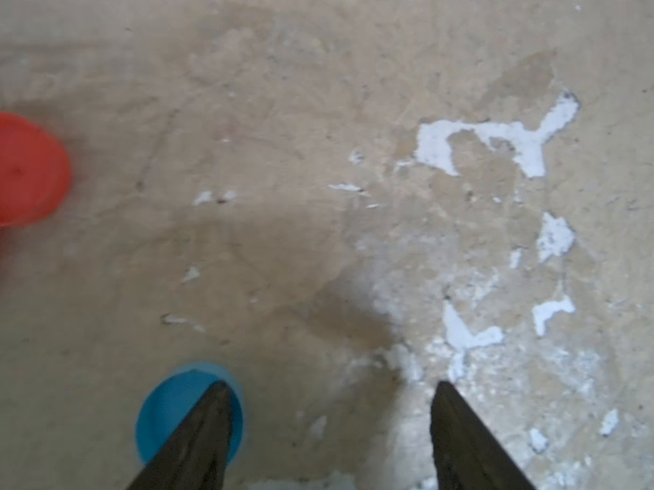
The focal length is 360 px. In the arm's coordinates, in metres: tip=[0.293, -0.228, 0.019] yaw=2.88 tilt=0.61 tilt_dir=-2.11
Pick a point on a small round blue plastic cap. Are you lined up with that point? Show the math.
Small round blue plastic cap: at (180, 391)
Going straight down, the gripper lands at: (330, 389)
Gap right in the picture ≈ -0.040 m
Gap up in the picture ≈ 0.003 m
Picture right, in the arm's axes = (cos(yaw), sin(yaw)) = (cos(2.88), sin(2.88)) = (-0.966, 0.259)
Picture up, in the arm's axes = (-sin(yaw), cos(yaw)) = (-0.259, -0.966)
Move = gap right × picture right + gap up × picture up = -0.040 × (-0.966, 0.259) + 0.003 × (-0.259, -0.966) = (0.038, -0.013) m
Goal = tip + move = (0.293, -0.228) + (0.038, -0.013) = (0.331, -0.241) m
Length of the move = √(0.038² + (-0.013)²) = 0.040 m
Lined up (within 0.02 m)? 0.040 ≥ 0.02, so no
